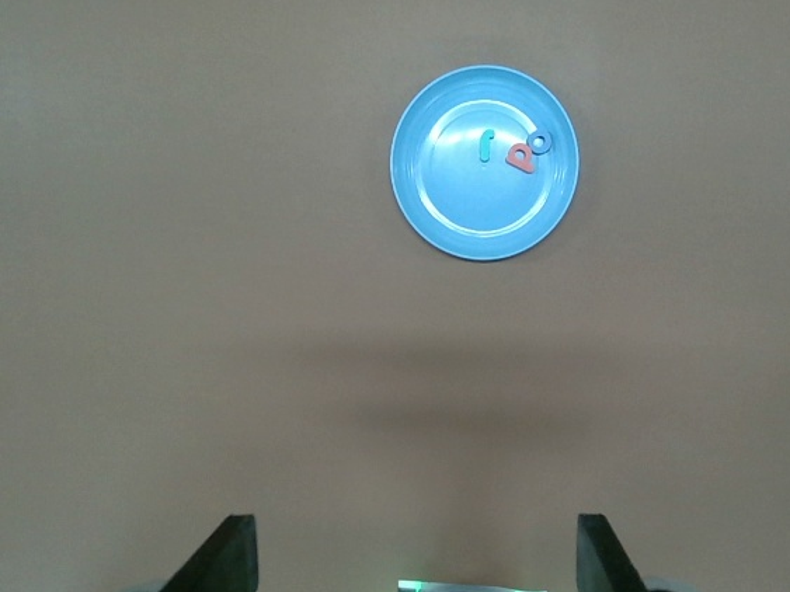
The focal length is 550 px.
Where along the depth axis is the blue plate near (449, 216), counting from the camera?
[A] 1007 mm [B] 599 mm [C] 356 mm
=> B
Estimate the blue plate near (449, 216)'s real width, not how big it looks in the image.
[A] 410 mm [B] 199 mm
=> B
